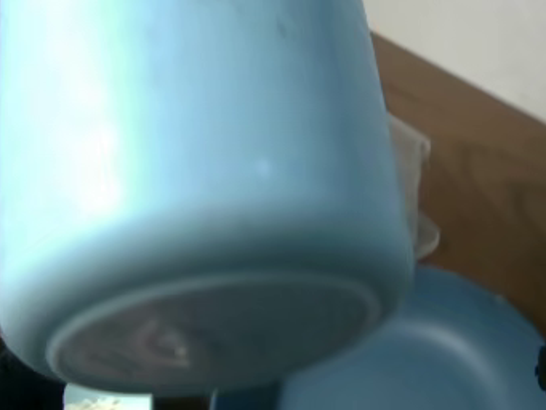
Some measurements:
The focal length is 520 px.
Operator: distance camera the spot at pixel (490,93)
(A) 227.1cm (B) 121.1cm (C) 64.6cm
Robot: (C) 64.6cm
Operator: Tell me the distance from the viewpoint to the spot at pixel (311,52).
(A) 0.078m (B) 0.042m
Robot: (A) 0.078m
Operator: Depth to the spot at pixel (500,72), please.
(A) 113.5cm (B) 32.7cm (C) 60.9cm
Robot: (C) 60.9cm
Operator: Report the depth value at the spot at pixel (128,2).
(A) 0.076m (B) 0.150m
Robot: (A) 0.076m
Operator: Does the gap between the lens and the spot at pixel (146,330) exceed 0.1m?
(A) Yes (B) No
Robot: (B) No
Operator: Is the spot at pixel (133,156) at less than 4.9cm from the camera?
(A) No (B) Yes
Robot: (A) No
